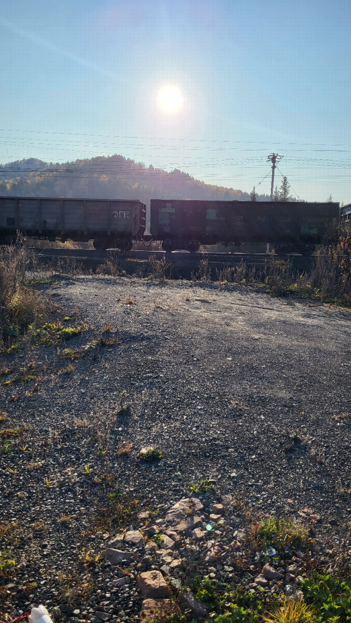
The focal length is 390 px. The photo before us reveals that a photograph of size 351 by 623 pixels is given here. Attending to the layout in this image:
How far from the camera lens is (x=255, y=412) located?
429cm

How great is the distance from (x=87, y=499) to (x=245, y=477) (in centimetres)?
132

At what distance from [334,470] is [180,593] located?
5.94ft

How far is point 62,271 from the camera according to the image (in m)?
12.4

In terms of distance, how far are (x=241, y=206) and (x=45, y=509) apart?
61.5 ft

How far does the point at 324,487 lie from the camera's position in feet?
10.7

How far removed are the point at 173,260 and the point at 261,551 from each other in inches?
561

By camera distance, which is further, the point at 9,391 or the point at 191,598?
the point at 9,391

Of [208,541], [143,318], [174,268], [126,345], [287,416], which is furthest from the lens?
[174,268]

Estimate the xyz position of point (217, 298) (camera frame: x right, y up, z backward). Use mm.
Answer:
(1049, 324, -9648)

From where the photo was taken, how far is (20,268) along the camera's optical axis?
8.91m

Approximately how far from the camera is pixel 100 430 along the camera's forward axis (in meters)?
3.93

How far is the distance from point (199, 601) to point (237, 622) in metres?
0.26

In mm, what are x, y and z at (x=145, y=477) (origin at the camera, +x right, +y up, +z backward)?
(-259, -1425, -3340)

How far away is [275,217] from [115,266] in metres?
10.3

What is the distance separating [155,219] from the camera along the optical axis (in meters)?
19.8

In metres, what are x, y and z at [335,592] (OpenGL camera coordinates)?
(0.92, -1.62, -2.24)

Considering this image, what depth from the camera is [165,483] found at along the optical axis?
10.8 ft

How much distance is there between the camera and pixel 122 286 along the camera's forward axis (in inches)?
404

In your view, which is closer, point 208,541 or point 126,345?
point 208,541

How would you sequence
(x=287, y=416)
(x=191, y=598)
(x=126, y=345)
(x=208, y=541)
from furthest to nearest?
(x=126, y=345) > (x=287, y=416) > (x=208, y=541) > (x=191, y=598)

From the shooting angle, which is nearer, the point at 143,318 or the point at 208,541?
the point at 208,541

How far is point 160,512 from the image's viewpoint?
2.99m
